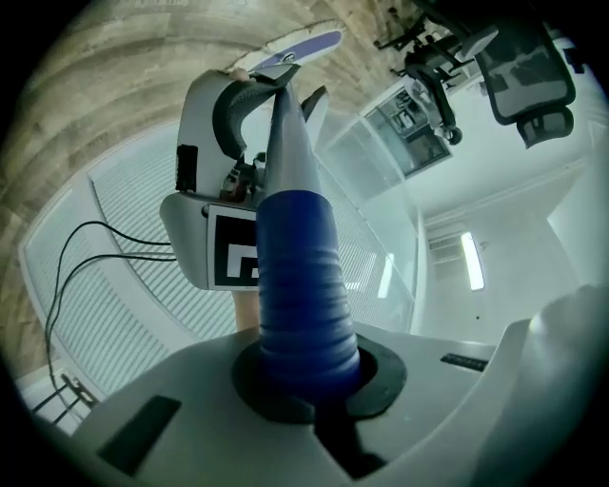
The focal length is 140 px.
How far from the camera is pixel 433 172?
7.981ft

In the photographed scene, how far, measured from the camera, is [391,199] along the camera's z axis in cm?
180.8

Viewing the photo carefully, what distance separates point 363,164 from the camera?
5.165 ft

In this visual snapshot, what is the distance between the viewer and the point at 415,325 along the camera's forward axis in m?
1.322

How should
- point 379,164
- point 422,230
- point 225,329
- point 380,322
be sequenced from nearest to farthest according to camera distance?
point 225,329, point 380,322, point 379,164, point 422,230

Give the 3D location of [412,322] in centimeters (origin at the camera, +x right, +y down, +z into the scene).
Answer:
(115.2, 88.9, 127.9)

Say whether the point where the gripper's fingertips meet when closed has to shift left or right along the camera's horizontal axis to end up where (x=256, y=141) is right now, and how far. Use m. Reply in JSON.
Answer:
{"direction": "left", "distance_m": 0.333}

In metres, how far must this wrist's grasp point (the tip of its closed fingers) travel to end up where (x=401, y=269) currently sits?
1.619

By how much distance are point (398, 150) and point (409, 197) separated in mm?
1301

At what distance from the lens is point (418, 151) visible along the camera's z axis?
2.601 m

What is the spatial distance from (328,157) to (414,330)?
2.052 meters

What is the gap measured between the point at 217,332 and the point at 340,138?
1990 millimetres

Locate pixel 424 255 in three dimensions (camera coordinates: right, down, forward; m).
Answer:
(2.124, 0.217, 2.221)

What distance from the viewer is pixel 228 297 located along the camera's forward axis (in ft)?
1.501

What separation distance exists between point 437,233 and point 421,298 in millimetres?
2102

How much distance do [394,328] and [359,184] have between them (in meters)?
1.384

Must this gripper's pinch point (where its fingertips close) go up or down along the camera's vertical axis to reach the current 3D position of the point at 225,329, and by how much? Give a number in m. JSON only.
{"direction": "down", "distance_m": 0.246}

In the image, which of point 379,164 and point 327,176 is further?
point 379,164

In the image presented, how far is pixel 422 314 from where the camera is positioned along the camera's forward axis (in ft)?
5.089

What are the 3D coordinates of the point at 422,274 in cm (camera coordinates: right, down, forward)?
(177.9, 48.4, 188.2)

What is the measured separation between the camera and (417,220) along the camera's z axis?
253.9 centimetres

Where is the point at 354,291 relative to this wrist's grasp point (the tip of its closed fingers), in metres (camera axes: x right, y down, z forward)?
(0.273, 0.246, 0.738)

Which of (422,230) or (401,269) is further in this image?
(422,230)

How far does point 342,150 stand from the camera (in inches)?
53.35

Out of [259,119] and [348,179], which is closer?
[259,119]

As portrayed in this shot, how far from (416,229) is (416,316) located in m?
1.589

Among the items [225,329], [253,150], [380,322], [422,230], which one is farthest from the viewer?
[422,230]
